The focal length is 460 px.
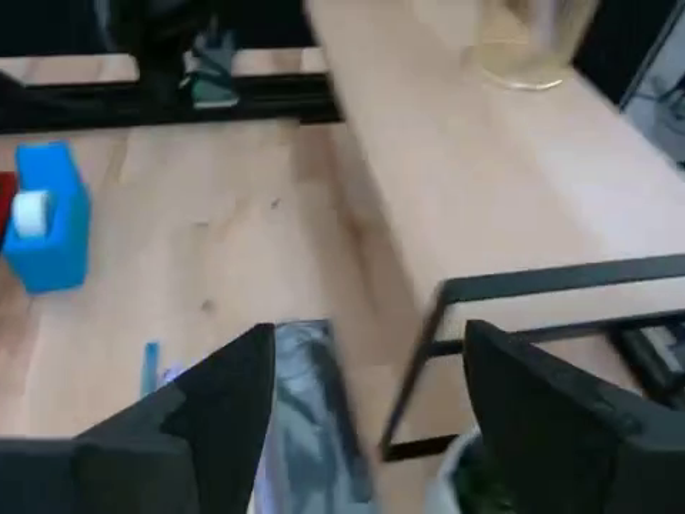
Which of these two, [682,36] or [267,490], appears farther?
[682,36]

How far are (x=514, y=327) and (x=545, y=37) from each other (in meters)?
0.22

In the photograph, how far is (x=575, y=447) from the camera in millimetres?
67

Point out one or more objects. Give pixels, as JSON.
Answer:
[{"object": "clear pen pack", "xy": [311, 407]}]

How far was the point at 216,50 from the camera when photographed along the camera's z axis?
0.62 metres

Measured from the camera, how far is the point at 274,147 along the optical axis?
1.741 ft

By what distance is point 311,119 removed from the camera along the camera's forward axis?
575 mm

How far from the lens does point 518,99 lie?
1.118 feet

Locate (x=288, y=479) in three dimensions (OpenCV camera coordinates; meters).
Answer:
(-0.034, 0.138, 0.286)

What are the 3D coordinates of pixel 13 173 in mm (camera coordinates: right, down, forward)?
(-333, -85, 453)

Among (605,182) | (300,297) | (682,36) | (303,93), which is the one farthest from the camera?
(682,36)

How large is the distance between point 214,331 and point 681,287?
30.0cm

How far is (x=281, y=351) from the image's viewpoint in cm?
33.9

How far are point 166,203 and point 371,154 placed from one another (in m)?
0.26

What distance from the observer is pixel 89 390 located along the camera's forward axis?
0.32 metres

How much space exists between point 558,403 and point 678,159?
2560mm

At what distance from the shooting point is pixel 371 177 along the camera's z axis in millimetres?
271

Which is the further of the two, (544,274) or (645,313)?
(645,313)
